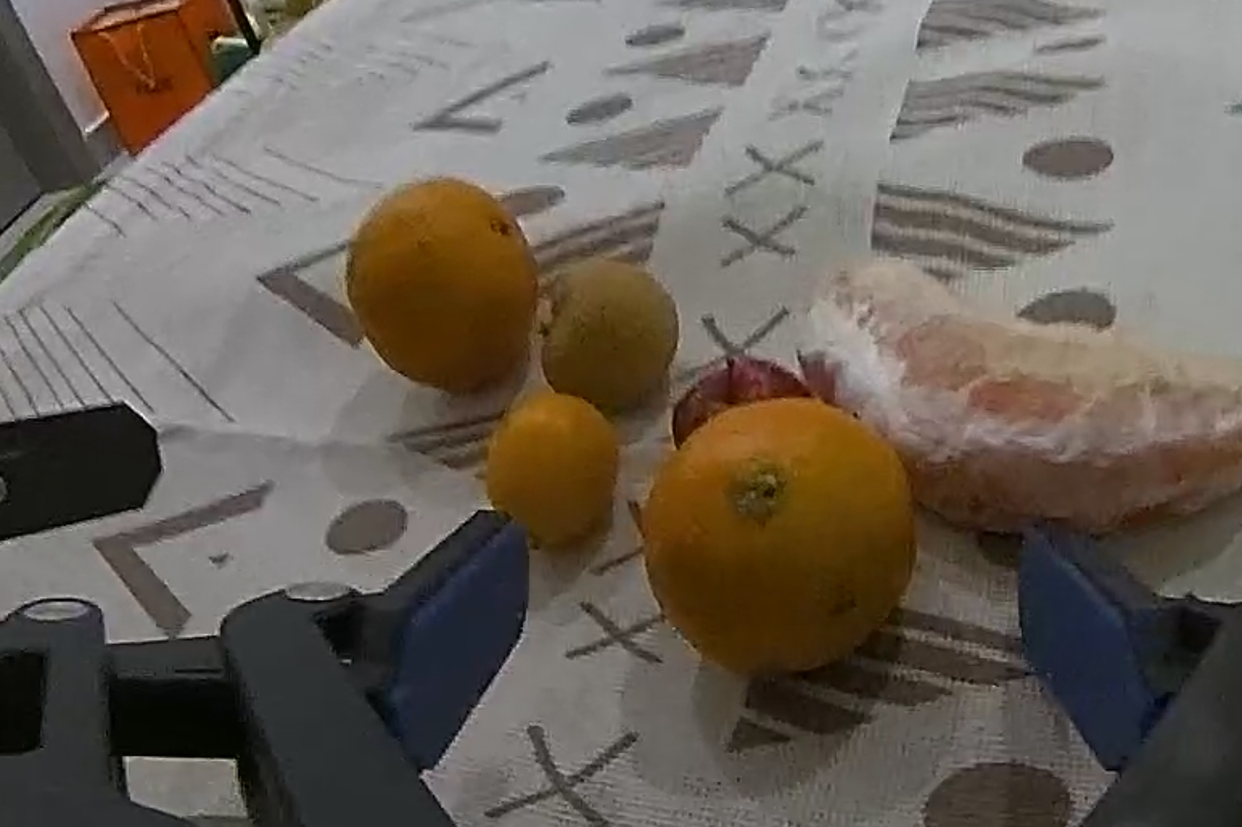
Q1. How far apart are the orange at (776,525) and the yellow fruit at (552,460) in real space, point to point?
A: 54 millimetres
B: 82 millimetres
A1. A

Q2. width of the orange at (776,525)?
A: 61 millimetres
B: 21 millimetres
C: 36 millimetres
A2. C

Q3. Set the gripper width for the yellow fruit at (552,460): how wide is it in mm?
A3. 22 millimetres

